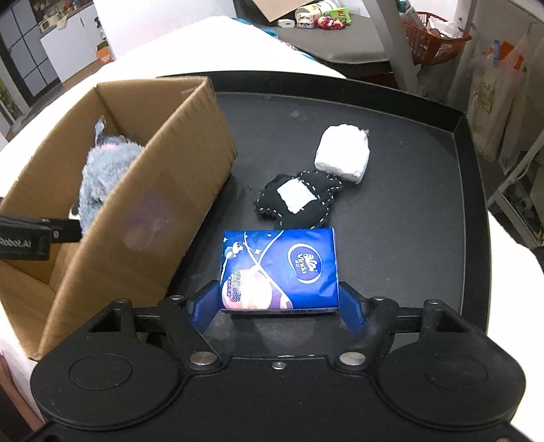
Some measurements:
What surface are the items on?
A black tray
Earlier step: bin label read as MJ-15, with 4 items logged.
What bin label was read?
The bin label was MJ-15.
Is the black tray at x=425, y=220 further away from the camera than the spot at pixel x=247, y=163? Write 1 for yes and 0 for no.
0
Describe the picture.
A black gripper is at a blue and white packet on a black tray, with a black item and a white item behind it and an open cardboard box to the left.
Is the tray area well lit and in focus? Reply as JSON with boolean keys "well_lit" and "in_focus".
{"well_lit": true, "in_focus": true}
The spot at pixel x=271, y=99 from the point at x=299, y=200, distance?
approx 16.3 cm
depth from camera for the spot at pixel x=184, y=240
Approximately 16.5 cm.
